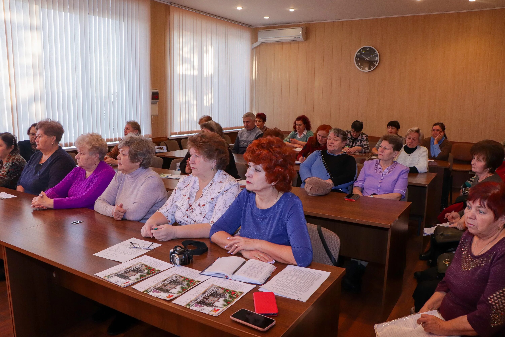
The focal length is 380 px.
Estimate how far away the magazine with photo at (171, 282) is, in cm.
165.7
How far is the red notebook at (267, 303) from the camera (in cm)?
146.7
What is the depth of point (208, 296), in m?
1.550
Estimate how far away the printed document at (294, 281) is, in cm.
165.6
